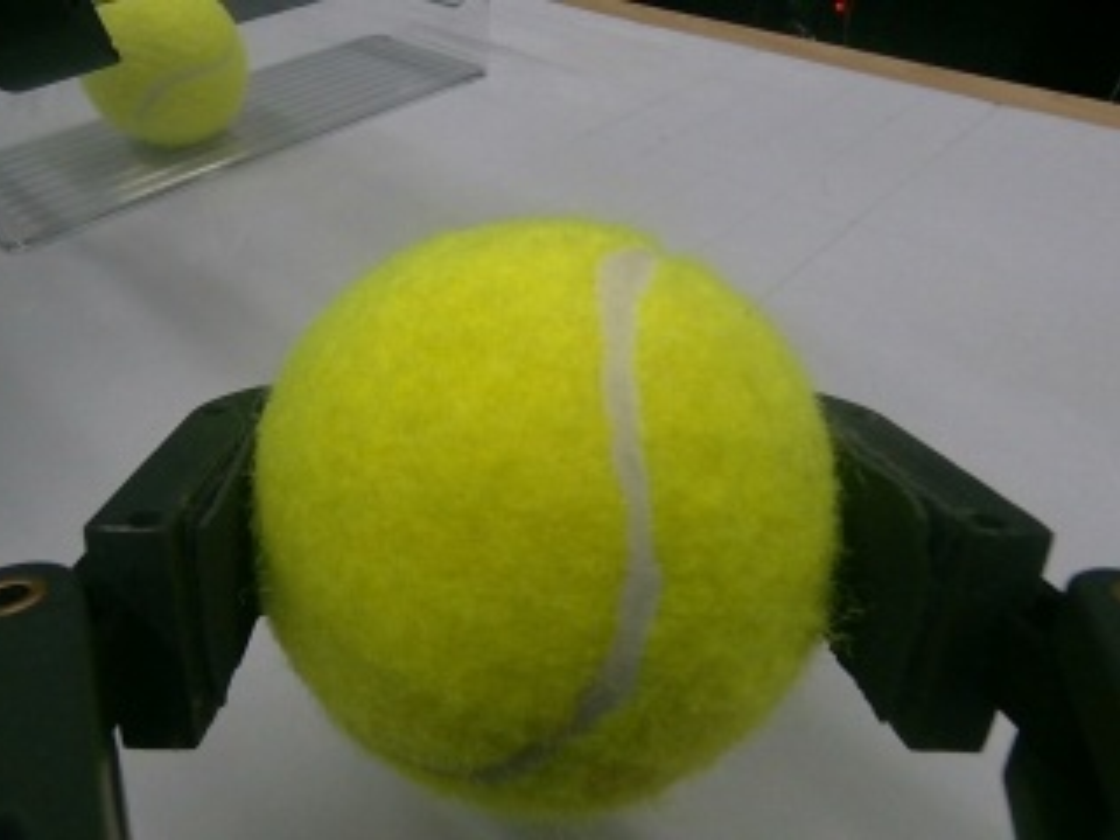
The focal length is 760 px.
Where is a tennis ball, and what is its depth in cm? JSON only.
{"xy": [544, 481], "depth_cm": 5.4}
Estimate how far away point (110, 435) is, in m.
0.197
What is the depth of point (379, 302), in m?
0.063
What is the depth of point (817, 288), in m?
0.240
